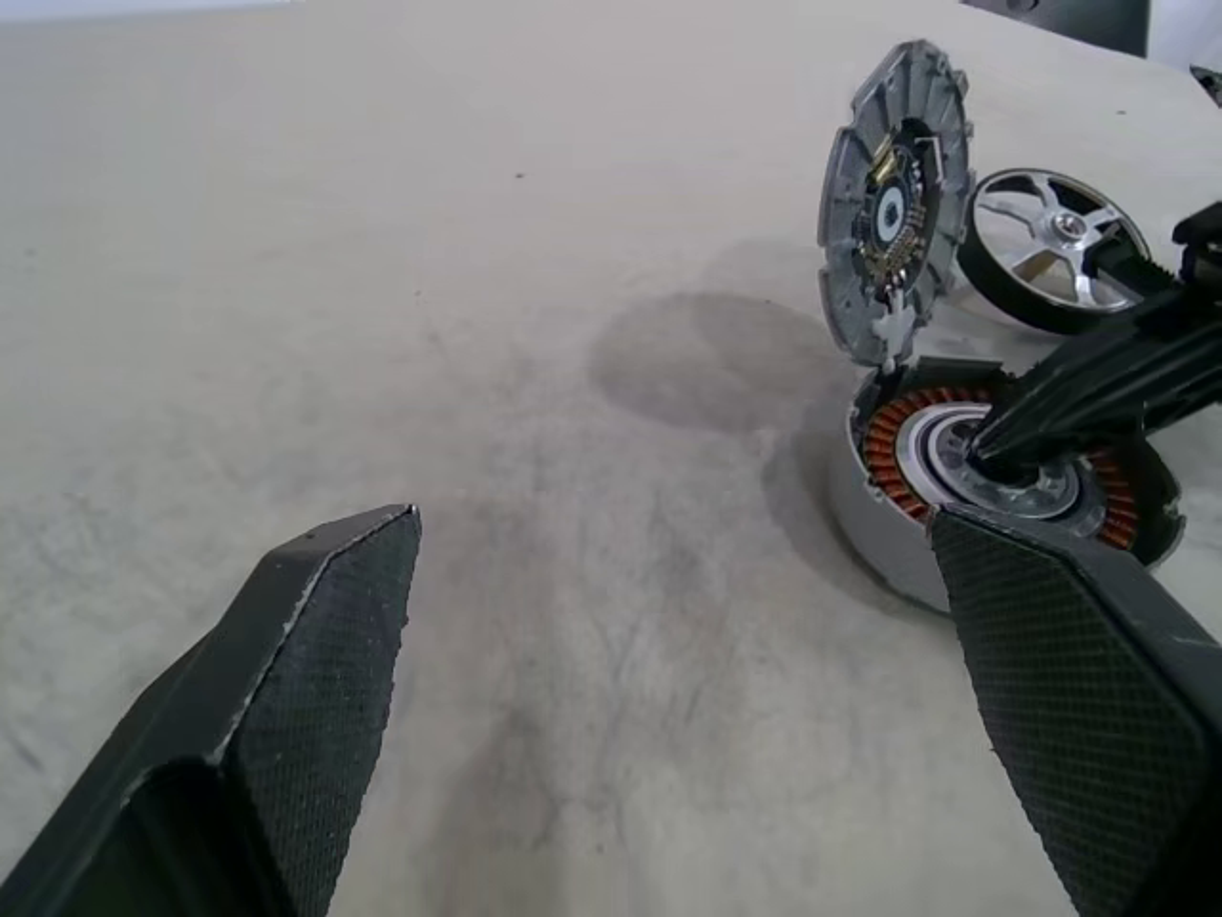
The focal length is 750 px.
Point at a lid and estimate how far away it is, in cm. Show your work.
Position in the image: (898, 182)
Edges: (861, 361), (927, 42)
Span in pixels = sqrt((927 - 861)^2 + (361 - 42)^2) = 326 px
Actual span: about 8.8 cm
Distance = focal length * actual span / span in pixels = 750 * 8.8 / 326 = 20.2 cm
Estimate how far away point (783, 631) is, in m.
0.192
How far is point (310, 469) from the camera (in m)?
0.224
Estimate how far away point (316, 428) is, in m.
0.236
